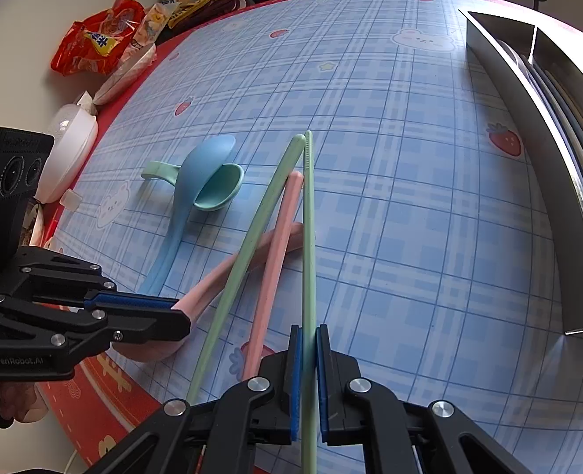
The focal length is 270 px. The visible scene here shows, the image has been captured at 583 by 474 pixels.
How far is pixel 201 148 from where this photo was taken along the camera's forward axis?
179 mm

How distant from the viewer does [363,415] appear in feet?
0.215

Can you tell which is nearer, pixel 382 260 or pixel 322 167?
pixel 382 260

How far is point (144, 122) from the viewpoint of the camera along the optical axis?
0.316 meters

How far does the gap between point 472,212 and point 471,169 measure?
0.030 m

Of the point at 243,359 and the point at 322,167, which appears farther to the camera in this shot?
the point at 322,167

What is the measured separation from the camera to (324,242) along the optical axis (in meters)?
0.148

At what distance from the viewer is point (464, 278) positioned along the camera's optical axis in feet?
0.370

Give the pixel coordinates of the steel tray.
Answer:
(542, 155)

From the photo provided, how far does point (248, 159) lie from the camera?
197 millimetres

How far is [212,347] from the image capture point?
0.134 meters

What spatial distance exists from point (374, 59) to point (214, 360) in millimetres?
274

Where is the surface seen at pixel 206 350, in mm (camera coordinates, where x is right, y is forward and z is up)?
(-47, 133, -61)

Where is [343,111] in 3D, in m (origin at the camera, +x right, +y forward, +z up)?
(0.037, 0.184, 0.094)

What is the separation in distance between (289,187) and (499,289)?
122 millimetres

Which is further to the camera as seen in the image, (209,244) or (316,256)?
(209,244)

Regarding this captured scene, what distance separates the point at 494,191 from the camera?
122mm

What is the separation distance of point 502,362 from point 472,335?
23 mm
